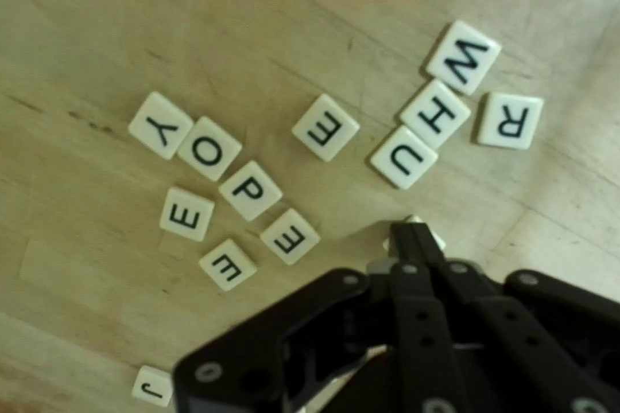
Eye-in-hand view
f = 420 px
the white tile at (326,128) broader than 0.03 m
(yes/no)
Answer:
no
